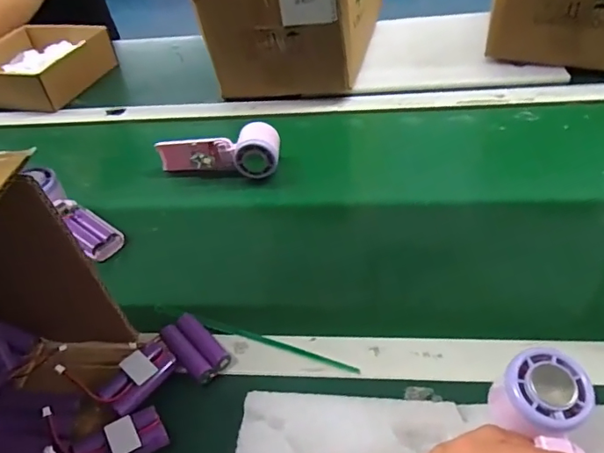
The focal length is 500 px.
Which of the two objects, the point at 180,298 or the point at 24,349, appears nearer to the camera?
the point at 24,349

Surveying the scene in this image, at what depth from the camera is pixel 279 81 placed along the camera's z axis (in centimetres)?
77.0

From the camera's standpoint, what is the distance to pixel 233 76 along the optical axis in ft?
2.563

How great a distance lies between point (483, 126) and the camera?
0.701m

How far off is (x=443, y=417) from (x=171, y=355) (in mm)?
240

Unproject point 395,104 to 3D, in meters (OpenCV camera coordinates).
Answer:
(0.142, -0.185, 0.769)

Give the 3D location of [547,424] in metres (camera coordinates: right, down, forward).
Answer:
(0.161, 0.130, 0.331)

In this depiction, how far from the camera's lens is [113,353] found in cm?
46.4

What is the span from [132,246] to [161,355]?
0.176 meters

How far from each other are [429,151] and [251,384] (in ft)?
1.345

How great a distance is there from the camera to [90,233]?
0.581 metres

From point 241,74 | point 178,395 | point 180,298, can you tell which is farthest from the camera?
point 241,74

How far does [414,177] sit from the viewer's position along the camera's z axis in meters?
0.666

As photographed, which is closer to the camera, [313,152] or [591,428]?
[591,428]

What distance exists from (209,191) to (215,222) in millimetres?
61

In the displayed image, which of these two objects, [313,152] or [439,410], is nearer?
[439,410]

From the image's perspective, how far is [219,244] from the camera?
59.4cm

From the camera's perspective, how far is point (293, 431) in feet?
1.294

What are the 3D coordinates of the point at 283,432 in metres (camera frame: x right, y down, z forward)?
(-0.015, 0.161, 0.396)

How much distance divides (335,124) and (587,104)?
353mm

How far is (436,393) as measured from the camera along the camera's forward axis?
16.36 inches

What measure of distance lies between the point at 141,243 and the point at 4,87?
54.8cm

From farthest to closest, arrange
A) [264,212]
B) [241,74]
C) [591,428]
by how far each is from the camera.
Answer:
1. [241,74]
2. [264,212]
3. [591,428]
